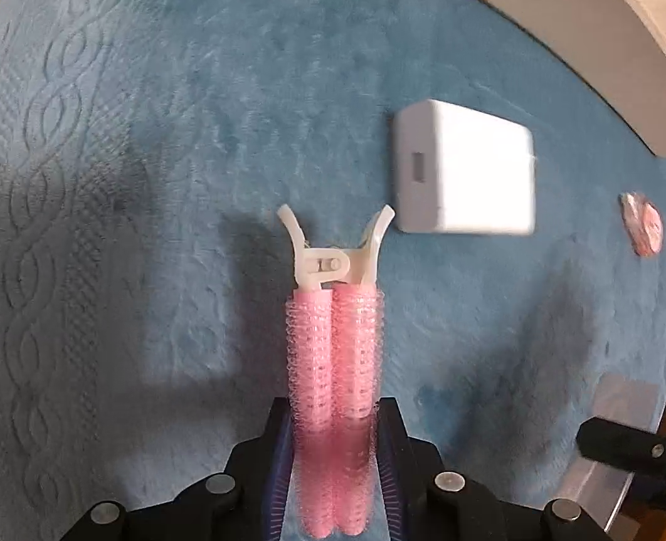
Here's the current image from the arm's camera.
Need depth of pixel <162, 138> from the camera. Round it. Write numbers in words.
Thirteen centimetres

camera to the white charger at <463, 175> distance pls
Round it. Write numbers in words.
Fifteen centimetres

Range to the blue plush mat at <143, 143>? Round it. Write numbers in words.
Twelve centimetres

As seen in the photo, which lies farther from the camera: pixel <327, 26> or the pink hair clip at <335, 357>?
Pixel <327, 26>

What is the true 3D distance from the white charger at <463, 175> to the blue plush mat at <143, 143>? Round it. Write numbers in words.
Twelve centimetres

